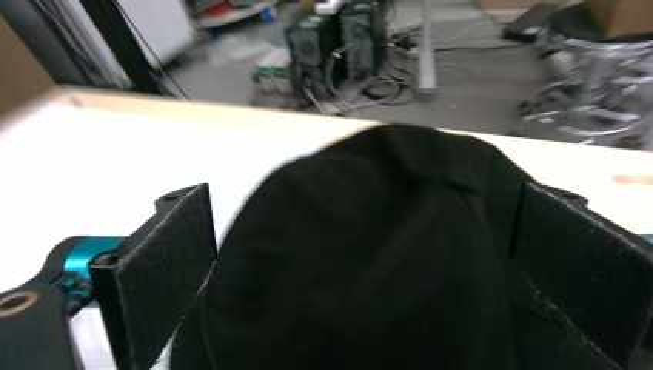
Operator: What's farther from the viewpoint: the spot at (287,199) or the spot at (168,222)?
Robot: the spot at (287,199)
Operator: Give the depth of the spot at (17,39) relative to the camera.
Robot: around 4.9 feet
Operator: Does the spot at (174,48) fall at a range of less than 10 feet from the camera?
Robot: yes
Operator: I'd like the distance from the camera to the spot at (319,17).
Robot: around 4.8 feet
